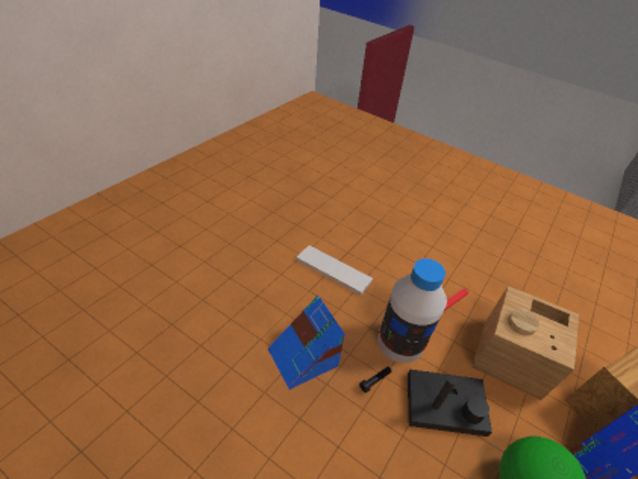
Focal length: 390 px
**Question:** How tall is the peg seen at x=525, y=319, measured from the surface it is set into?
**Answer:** 0.8cm

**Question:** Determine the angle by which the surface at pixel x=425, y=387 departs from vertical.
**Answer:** 90°

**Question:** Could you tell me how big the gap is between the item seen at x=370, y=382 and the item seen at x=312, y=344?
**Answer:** 3.1cm

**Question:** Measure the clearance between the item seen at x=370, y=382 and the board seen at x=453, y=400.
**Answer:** 1.8cm

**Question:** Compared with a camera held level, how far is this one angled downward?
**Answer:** 42°

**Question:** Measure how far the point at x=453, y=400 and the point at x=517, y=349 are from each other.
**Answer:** 8.2cm

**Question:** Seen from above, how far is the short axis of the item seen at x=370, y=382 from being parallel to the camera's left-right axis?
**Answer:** 51°

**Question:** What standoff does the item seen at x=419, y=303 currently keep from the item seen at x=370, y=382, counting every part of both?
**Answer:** 1.5cm

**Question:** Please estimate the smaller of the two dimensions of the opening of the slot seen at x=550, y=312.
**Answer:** 2.0cm

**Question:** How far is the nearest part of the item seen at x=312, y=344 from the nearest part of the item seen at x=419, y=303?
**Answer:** 5.4cm

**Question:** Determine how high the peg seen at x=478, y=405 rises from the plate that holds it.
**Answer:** 1.7cm

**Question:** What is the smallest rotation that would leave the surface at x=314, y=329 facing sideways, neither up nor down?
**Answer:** 43°

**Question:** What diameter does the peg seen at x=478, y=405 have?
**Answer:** 2.2cm

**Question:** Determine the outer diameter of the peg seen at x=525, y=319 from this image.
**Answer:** 2.9cm

